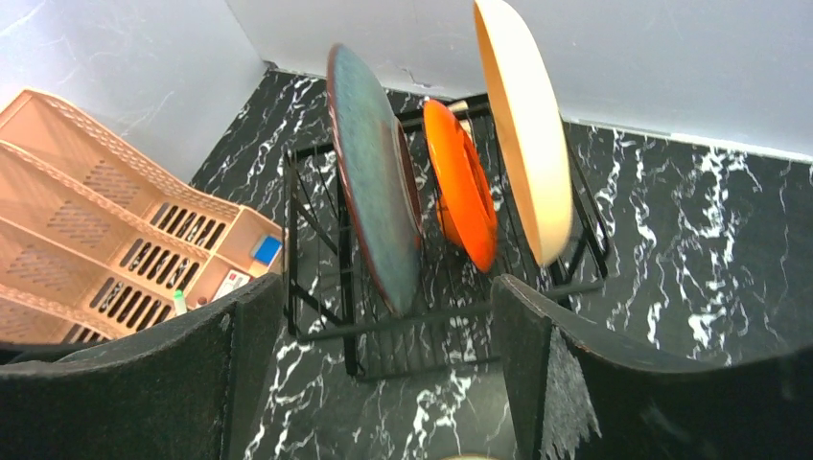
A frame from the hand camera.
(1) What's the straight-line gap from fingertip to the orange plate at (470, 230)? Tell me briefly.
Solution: Roughly 16.9 cm.
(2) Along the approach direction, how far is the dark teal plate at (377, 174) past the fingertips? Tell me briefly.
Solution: Estimated 10.8 cm.
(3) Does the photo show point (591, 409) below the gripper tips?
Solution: Yes.
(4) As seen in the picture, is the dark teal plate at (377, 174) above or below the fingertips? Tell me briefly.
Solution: The dark teal plate at (377, 174) appears above the fingertips in the picture.
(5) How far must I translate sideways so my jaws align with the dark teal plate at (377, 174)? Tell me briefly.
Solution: It's 0.9 cm to the left.
